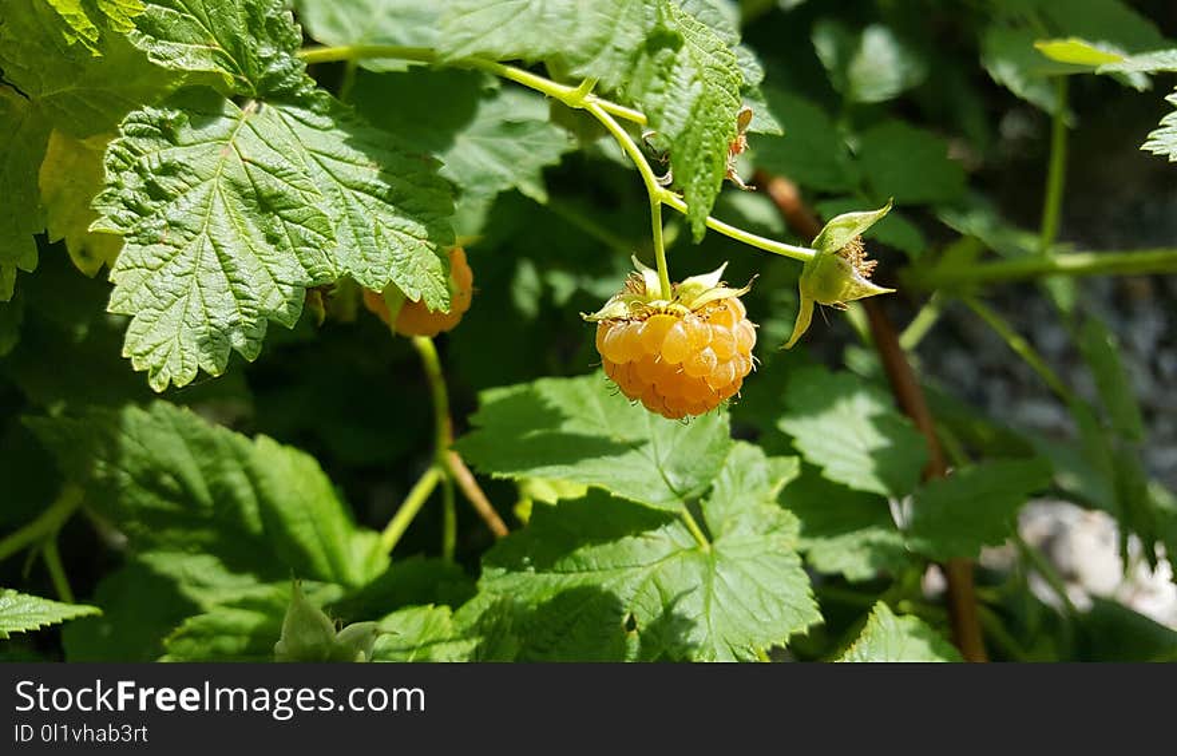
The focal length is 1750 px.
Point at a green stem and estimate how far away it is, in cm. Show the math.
Pixel: (571, 101)
Endpoints: (298, 52), (812, 253)
Apparent size = sqrt((812 - 298)^2 + (253 - 52)^2) = 552 px
Physical size ≈ 6.2 cm
Distance from the camera = focal length * physical size / apparent size = 1750 * 6.2 / 552 = 19.7 cm
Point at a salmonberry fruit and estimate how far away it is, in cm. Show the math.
Pixel: (676, 343)
Endpoints: (587, 317), (751, 356)
Apparent size = sqrt((751 - 587)^2 + (356 - 317)^2) = 169 px
Physical size ≈ 1.8 cm
Distance from the camera = focal length * physical size / apparent size = 1750 * 1.8 / 169 = 18.6 cm
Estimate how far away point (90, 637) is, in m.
0.233
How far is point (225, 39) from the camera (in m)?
0.191
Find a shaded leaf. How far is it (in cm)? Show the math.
Pixel: (213, 493)
Endpoints: (31, 423), (384, 559)
Apparent size = sqrt((384 - 31)^2 + (559 - 423)^2) = 378 px
Physical size ≈ 4.9 cm
Distance from the camera = focal length * physical size / apparent size = 1750 * 4.9 / 378 = 22.7 cm
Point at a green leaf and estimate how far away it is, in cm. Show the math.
Pixel: (257, 224)
Endpoints: (121, 253), (444, 186)
Apparent size = sqrt((444 - 121)^2 + (253 - 186)^2) = 330 px
Physical size ≈ 3.5 cm
Distance from the camera = focal length * physical size / apparent size = 1750 * 3.5 / 330 = 18.6 cm
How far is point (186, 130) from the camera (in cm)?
18.7
